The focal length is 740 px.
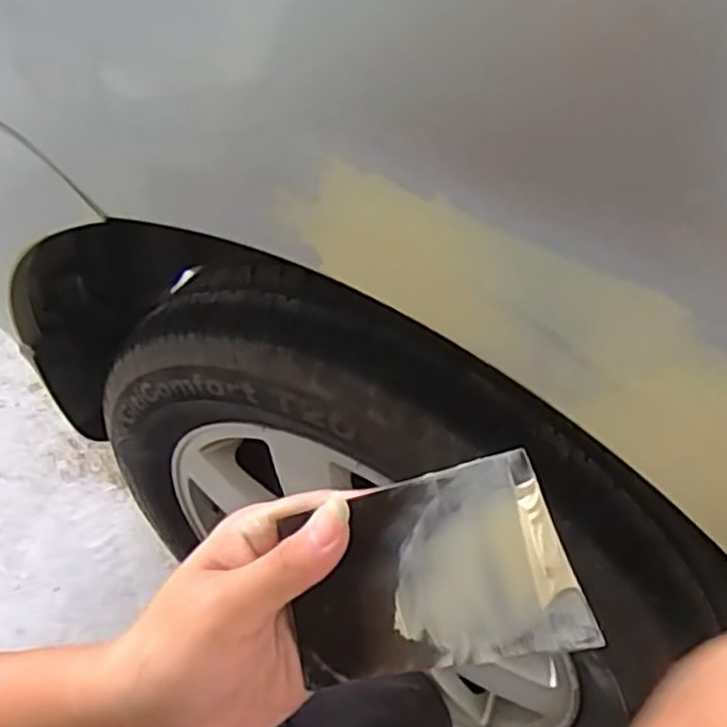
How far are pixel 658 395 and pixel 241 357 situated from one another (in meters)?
0.29

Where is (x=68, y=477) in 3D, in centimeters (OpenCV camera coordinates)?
(-42.8, 16.6, 106.8)

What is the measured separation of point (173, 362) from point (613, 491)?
1.039 ft

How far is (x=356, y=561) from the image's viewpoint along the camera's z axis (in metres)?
0.29

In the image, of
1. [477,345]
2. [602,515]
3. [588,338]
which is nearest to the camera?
[588,338]

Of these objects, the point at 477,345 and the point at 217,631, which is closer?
the point at 217,631

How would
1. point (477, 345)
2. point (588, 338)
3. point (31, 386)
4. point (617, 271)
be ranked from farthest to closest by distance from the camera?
1. point (31, 386)
2. point (477, 345)
3. point (588, 338)
4. point (617, 271)

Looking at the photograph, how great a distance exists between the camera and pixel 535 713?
0.62 m

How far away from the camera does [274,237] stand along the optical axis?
1.124 ft

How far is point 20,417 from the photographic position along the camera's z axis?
3.700ft

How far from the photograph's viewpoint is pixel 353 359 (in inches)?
18.21

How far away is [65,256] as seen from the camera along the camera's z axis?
681 mm

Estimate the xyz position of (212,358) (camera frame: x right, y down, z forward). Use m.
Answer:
(-0.105, -0.004, 0.512)

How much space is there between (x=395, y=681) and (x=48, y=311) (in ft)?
1.49

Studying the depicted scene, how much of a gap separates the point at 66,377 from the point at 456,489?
57.4 centimetres

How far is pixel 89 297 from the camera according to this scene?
2.350ft

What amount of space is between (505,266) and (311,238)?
0.09 metres

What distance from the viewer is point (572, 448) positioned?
1.450ft

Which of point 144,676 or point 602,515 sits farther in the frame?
point 602,515

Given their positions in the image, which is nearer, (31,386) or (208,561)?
(208,561)

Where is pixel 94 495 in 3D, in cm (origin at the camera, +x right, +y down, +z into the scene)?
(-38.1, 18.7, 104.2)

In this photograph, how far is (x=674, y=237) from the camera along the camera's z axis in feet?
0.79

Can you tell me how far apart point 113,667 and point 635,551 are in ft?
1.00
